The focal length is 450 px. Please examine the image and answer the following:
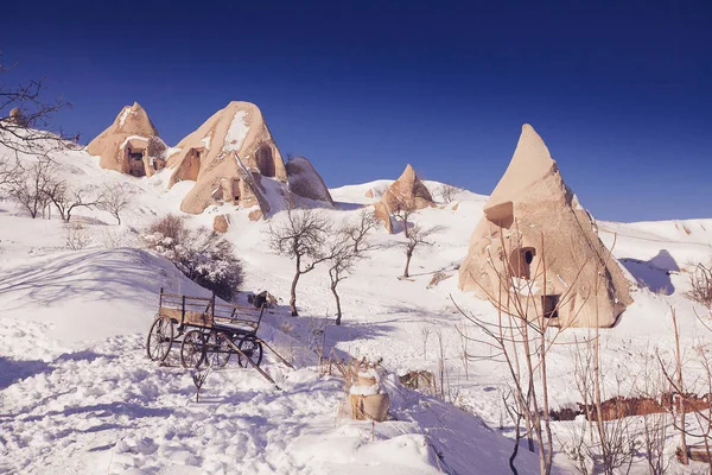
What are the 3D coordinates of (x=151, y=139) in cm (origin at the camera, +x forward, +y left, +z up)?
(4203, 1914, 915)

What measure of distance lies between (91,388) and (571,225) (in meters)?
17.3

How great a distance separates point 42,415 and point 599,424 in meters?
5.02

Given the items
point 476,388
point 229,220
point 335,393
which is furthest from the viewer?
point 229,220

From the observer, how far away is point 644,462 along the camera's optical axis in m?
5.59

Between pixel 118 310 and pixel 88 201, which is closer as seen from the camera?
pixel 118 310

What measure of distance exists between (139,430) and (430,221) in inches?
1312

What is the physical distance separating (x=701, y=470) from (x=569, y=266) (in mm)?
13000

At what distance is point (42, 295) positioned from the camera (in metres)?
8.07

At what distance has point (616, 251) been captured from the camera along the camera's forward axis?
92.0 ft

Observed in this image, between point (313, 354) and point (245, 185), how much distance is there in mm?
23893

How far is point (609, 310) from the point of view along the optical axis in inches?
645

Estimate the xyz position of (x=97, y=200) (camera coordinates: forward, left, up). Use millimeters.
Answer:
(31094, 17854, 2586)

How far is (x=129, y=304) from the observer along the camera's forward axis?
330 inches

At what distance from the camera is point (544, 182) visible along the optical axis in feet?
61.5

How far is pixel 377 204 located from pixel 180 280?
983 inches

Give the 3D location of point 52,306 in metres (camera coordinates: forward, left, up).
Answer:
(7.57, 5.10, -1.17)

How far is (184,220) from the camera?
3023 cm

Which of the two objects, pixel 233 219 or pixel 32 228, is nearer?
pixel 32 228

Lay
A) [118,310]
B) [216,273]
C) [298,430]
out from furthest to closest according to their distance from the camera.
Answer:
1. [216,273]
2. [118,310]
3. [298,430]

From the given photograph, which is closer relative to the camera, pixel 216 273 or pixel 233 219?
pixel 216 273

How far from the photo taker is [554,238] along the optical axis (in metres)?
17.7

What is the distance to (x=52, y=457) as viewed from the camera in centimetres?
353
